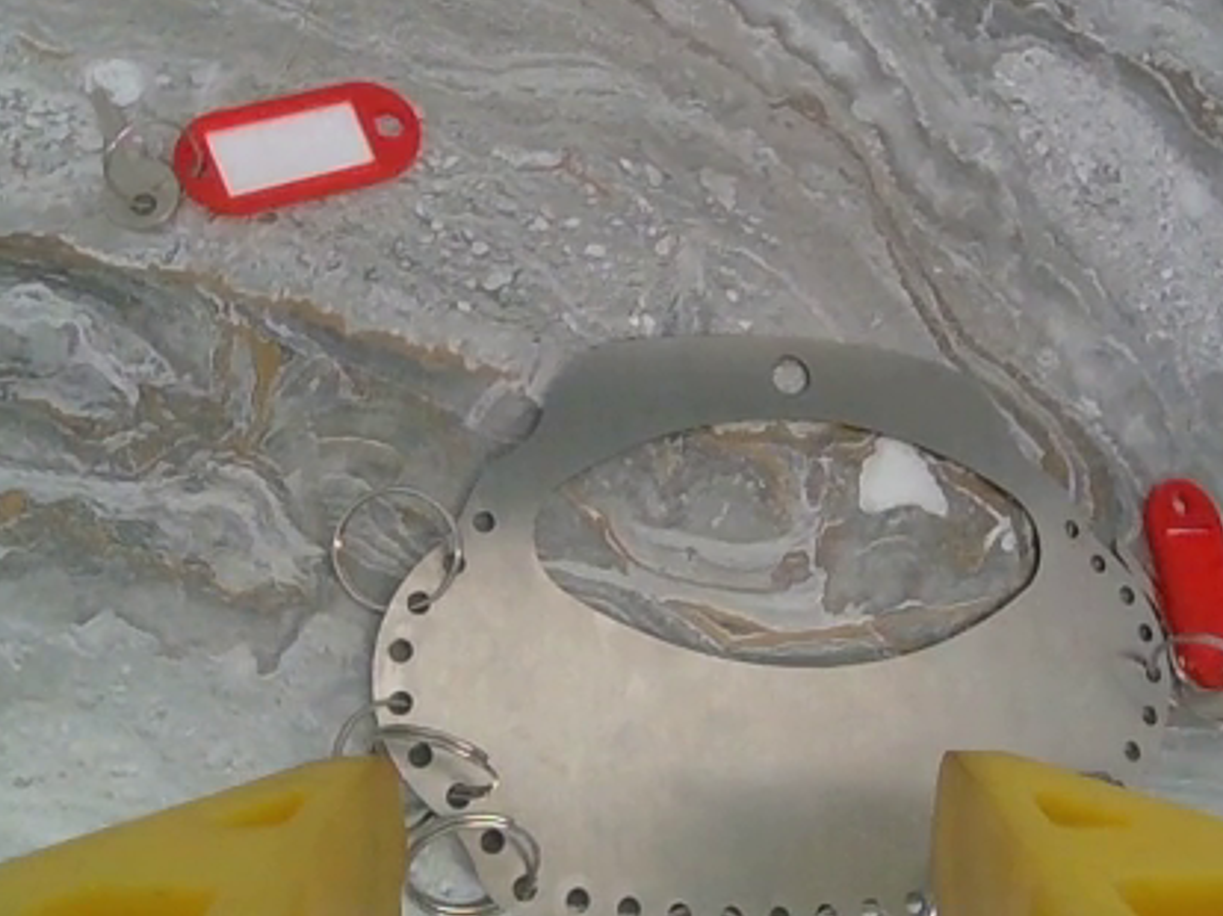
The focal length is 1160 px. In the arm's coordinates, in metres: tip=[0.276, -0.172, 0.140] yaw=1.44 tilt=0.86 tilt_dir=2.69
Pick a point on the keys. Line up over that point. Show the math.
Keys: at (296, 149)
Where the gripper would land: (423, 822)
Gap right in the image ≈ -0.034 m
Gap up in the image ≈ 0.124 m
Image right, in the arm's axes = (cos(yaw), sin(yaw)) = (cos(1.44), sin(1.44)) = (0.130, 0.991)
Image up, in the arm's axes = (-sin(yaw), cos(yaw)) = (-0.991, 0.130)
Move = gap right × image right + gap up × image up = -0.034 × (0.130, 0.991) + 0.124 × (-0.991, 0.130) = (-0.127, -0.018) m
Target = tip + move = (0.276, -0.172) + (-0.127, -0.018) = (0.149, -0.190) m
Distance to move = √((-0.127)² + (-0.018)²) = 0.128 m
Lined up already (within 0.02 m)? 0.128 ≥ 0.02, so no
